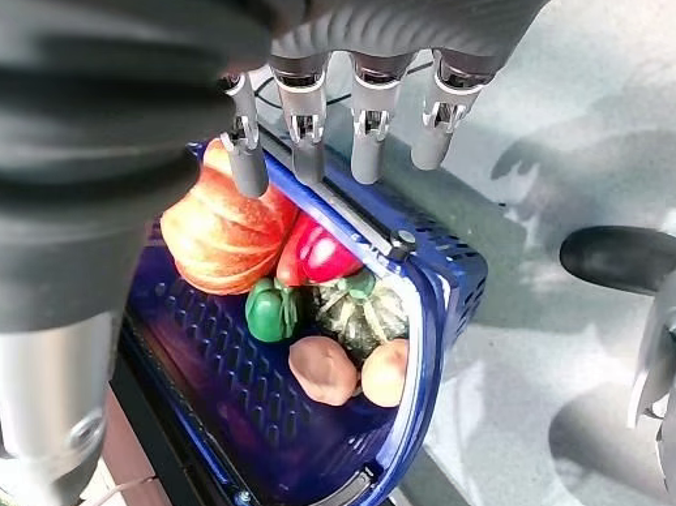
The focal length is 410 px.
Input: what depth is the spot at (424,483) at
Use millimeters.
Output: 760 millimeters
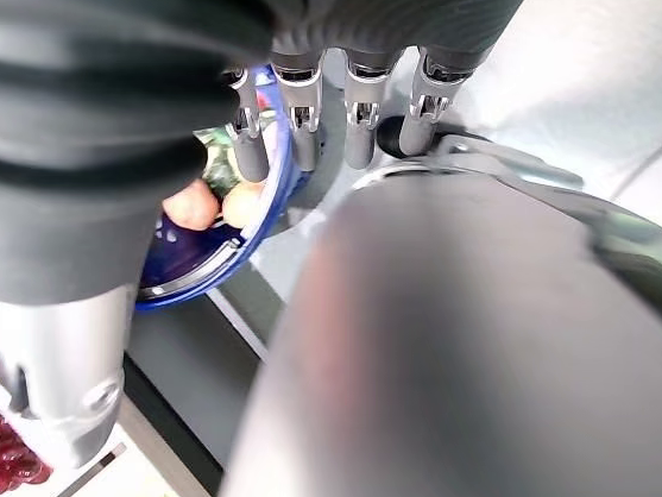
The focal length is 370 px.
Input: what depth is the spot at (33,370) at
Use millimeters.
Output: 139 millimeters
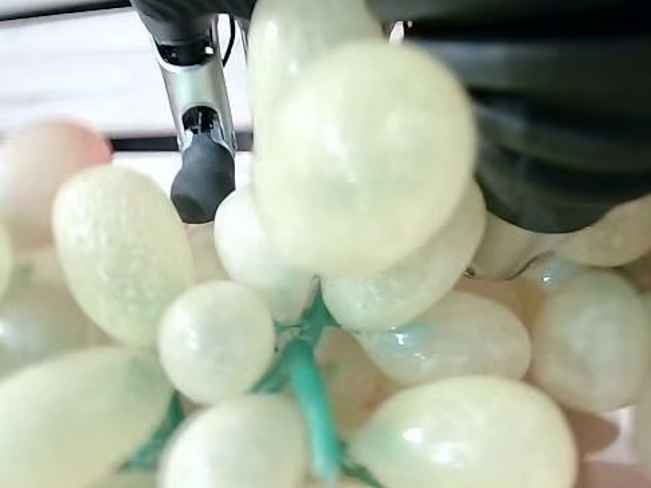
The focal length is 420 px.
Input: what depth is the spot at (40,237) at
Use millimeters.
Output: 93 millimeters
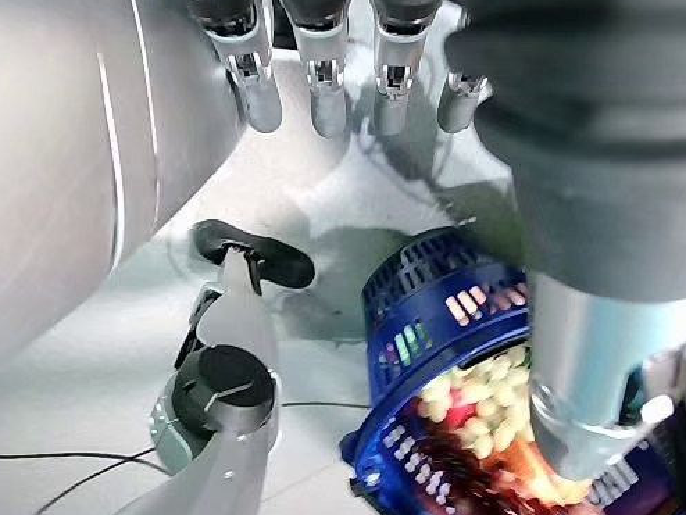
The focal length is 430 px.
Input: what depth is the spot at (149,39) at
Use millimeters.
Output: 118 millimeters
